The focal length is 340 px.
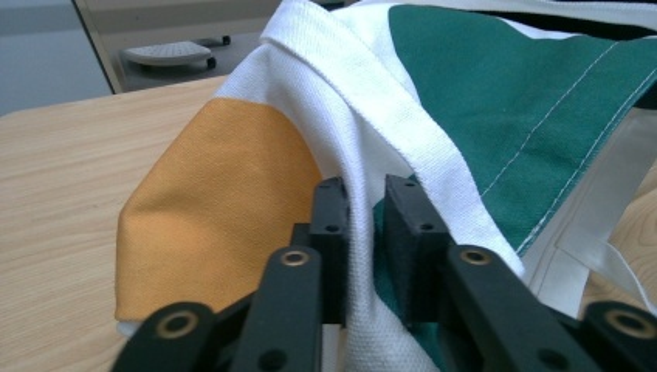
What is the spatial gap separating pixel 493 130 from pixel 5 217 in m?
0.374

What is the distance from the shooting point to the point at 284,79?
4.62 inches

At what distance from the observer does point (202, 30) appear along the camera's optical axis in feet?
4.416

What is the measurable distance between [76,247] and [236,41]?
2.190 m

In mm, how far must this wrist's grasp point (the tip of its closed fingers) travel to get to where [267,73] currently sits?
64

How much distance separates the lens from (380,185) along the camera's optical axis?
0.344 feet

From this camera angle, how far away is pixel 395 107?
10.2 cm

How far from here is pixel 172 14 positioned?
126.4cm

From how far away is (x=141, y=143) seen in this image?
36.5cm

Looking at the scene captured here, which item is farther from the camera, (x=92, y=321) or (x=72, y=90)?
(x=72, y=90)

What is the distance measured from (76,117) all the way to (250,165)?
0.373m

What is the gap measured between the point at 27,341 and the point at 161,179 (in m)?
0.171

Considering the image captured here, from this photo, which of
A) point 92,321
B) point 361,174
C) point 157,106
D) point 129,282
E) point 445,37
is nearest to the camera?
point 361,174

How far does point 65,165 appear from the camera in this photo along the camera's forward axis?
334 millimetres

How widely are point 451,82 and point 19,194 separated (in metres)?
0.371

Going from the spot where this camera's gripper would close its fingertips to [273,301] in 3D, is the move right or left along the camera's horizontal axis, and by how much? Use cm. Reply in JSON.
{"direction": "left", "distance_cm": 1.9}

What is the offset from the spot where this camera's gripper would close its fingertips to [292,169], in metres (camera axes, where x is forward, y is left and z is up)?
(0.032, 0.025, 0.015)

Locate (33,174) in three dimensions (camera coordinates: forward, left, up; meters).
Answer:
(0.322, 0.286, 0.011)

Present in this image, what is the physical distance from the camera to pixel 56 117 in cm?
39.6

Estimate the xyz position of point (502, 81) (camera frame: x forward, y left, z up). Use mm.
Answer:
(163, -84, 51)

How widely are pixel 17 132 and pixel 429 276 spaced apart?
1.561ft

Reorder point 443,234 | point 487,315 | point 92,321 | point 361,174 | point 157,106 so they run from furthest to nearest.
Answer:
1. point 157,106
2. point 92,321
3. point 361,174
4. point 443,234
5. point 487,315

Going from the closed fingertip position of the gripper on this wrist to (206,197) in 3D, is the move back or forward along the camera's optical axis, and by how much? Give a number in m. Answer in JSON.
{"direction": "forward", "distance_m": 0.035}

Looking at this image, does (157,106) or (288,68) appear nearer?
(288,68)

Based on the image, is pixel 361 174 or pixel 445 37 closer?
pixel 361 174

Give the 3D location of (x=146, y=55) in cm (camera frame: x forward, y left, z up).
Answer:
(176.1, 96.4, 69.3)

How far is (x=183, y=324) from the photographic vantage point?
59mm
